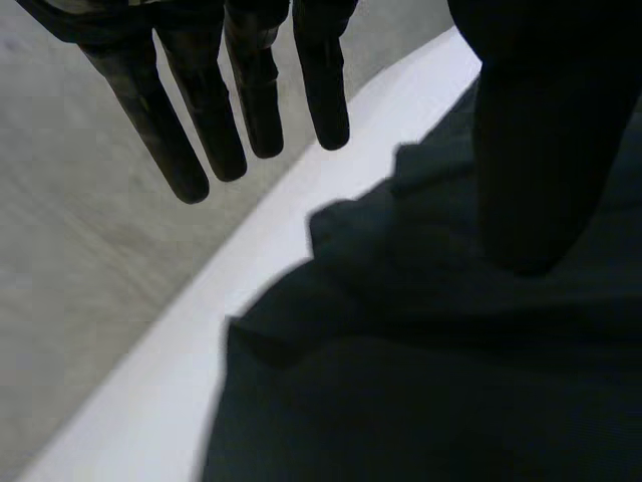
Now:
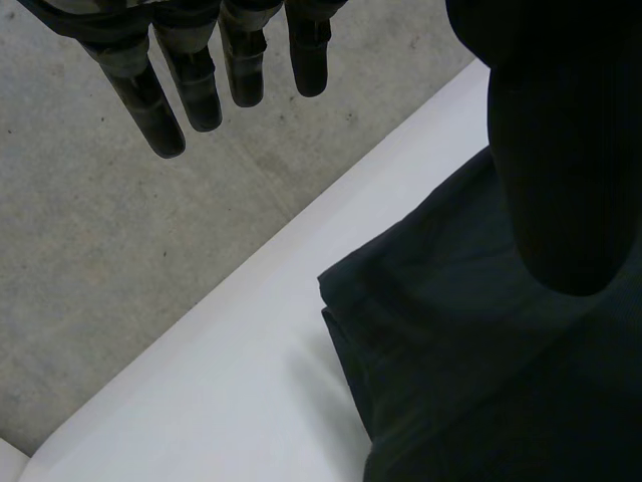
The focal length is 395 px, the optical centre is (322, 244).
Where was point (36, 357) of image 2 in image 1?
out of view
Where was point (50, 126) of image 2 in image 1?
out of view
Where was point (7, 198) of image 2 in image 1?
out of view
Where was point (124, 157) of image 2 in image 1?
out of view
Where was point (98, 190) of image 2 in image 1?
out of view
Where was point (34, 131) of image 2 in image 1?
out of view
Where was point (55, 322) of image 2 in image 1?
out of view
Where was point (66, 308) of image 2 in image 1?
out of view
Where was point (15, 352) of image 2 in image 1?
out of view
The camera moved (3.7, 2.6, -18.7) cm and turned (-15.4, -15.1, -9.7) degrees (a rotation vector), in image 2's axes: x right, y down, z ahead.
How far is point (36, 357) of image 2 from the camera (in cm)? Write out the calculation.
In image 1: out of view, so can't triangulate
Depth ≈ 64.8 cm
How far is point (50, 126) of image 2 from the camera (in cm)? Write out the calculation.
In image 1: out of view, so can't triangulate
Depth ≈ 60.1 cm
